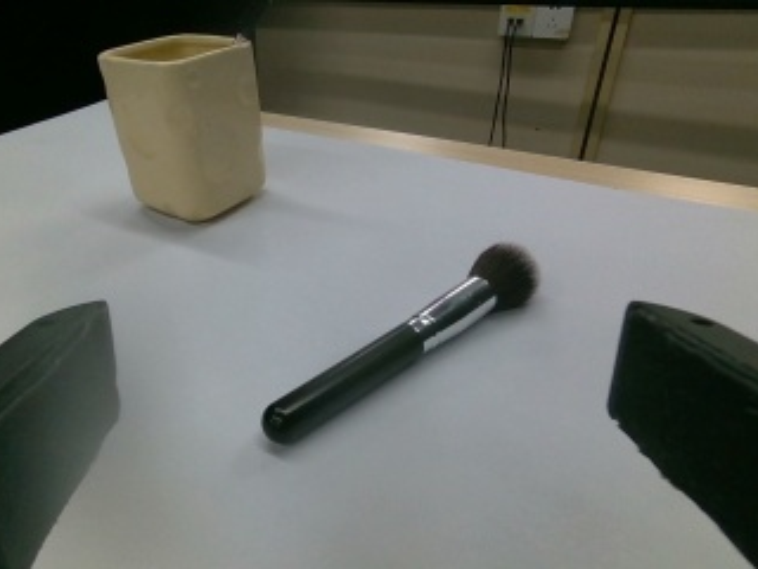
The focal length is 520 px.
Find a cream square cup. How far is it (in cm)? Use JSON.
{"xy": [178, 77], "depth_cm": 30.1}
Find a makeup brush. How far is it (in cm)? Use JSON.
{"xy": [496, 288], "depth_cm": 25.6}
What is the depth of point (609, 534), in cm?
16.6
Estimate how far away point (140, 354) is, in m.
0.252
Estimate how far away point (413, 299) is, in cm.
27.7
